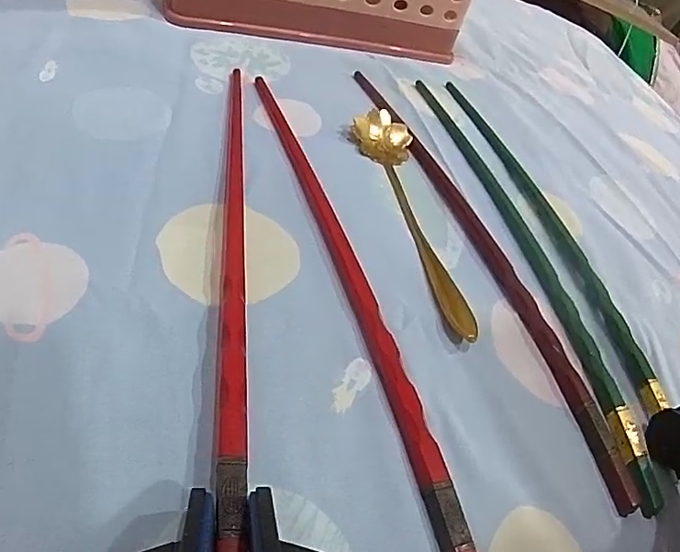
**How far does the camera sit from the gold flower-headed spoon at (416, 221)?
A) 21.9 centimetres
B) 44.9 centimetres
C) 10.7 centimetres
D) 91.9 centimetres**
A) 21.9 centimetres

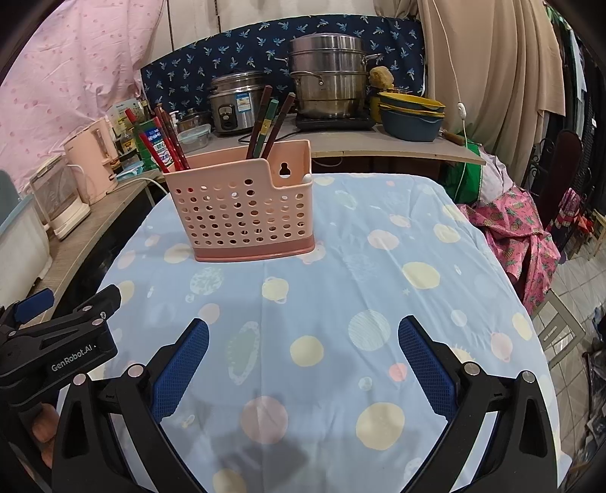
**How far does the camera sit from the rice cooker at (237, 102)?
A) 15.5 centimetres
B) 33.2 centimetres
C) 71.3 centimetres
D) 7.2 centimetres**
C) 71.3 centimetres

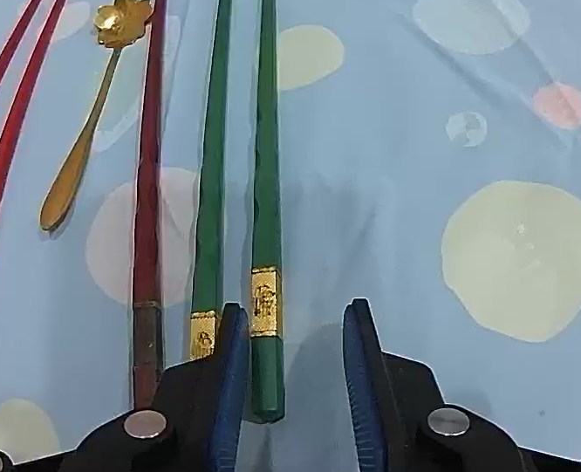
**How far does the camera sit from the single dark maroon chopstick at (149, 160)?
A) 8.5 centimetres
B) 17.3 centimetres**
B) 17.3 centimetres

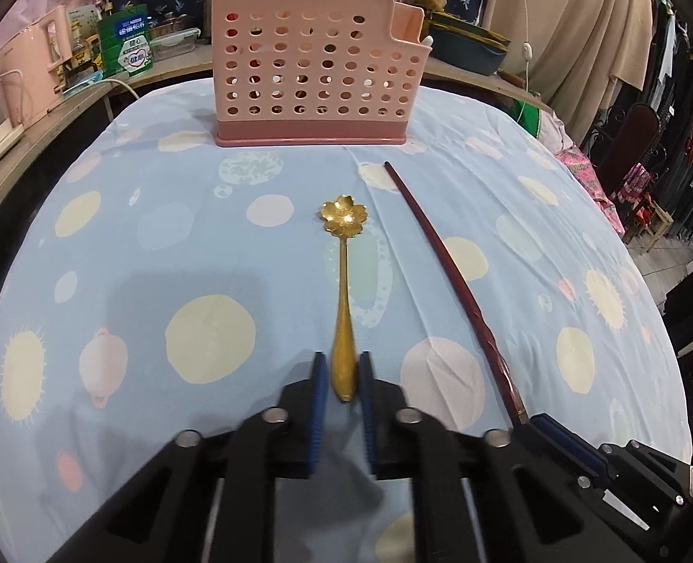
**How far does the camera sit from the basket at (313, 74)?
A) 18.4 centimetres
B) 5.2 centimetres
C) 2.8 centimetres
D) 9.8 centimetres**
A) 18.4 centimetres

